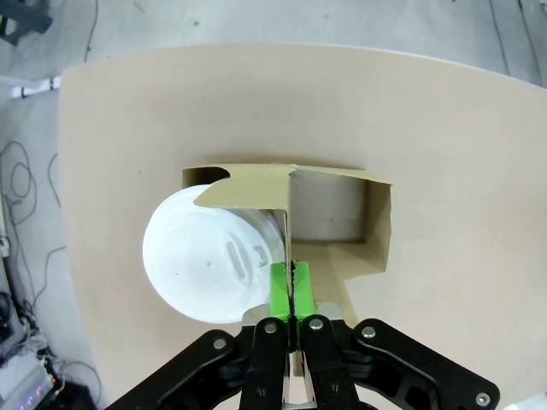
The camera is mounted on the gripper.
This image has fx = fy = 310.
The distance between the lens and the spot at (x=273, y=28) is 1.140 m.
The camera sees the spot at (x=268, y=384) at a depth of 0.085 m.
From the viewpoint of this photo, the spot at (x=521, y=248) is 0.349 m away.
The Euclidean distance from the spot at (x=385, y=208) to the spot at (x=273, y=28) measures 1.124 m.
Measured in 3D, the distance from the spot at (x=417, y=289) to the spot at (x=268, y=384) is 0.341 m.
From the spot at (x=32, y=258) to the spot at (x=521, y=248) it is 1.977 m.
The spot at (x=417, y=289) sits 0.364 m from the camera.
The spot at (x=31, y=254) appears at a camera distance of 1.330 m.
